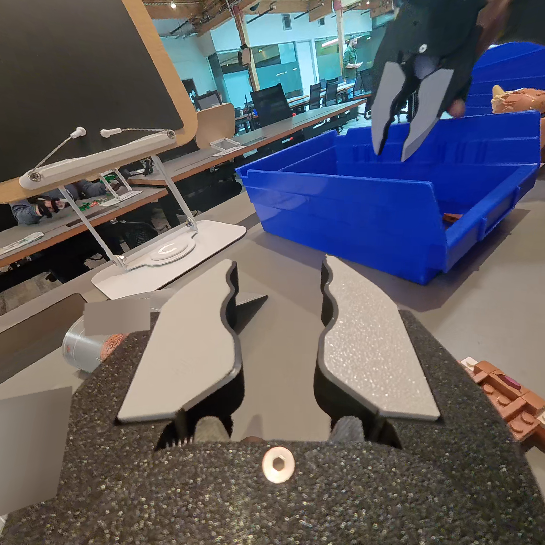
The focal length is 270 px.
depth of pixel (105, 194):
1917 mm
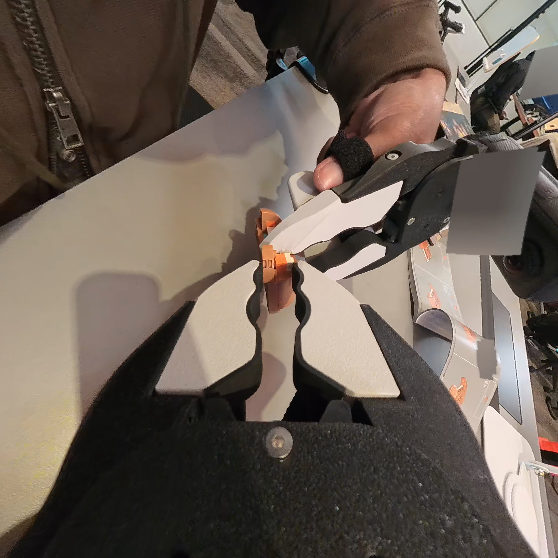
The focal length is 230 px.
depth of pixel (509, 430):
380 mm
